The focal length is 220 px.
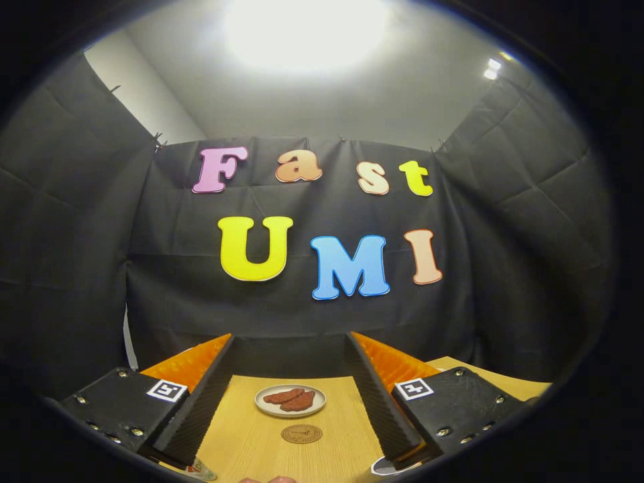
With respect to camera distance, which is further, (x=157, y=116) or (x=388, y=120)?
(x=388, y=120)

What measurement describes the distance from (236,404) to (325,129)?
8.425 ft

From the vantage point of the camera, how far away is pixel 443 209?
3.488 feet

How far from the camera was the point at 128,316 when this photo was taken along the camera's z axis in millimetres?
599

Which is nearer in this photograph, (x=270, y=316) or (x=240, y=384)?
(x=240, y=384)

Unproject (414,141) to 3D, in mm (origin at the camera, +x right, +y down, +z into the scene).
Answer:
(1145, -1367, 2203)

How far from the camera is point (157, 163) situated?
2.777 feet

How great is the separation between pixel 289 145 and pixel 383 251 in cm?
79.2

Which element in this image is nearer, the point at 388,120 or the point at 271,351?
the point at 271,351

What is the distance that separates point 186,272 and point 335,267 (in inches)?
23.32

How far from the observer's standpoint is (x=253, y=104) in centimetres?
169.0

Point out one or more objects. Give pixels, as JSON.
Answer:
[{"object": "coaster", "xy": [302, 434]}]

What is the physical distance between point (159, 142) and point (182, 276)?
3.329 ft

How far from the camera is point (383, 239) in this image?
94.9 cm

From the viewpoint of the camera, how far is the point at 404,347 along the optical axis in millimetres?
799

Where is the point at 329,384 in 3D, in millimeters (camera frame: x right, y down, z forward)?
(43, 534, 578)

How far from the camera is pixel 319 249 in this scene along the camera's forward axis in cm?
87.6

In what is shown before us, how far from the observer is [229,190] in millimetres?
897
